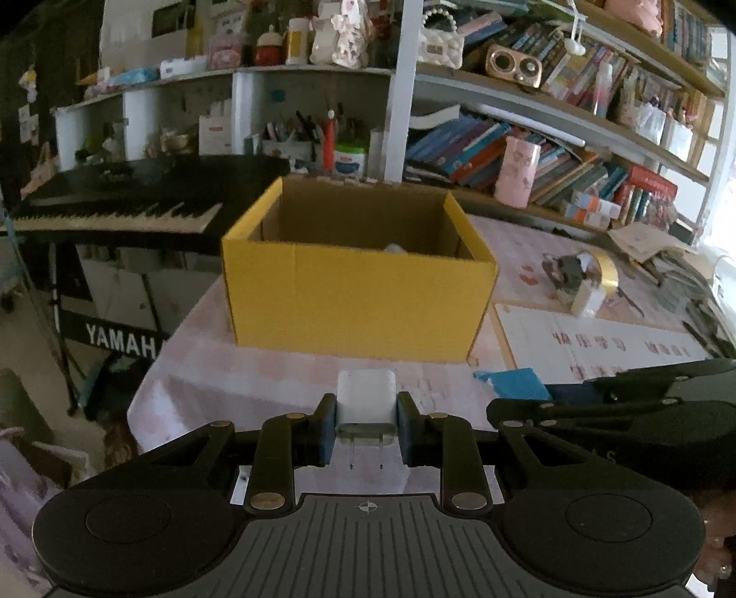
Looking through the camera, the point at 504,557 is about 4.3 cm away.
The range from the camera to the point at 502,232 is 64.7 cm.
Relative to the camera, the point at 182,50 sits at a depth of 67.7 cm.
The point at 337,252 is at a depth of 25.4 cm.
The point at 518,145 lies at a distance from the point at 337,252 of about 60.2 cm.
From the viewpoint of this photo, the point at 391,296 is 27.9 cm away.
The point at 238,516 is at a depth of 5.4 cm.
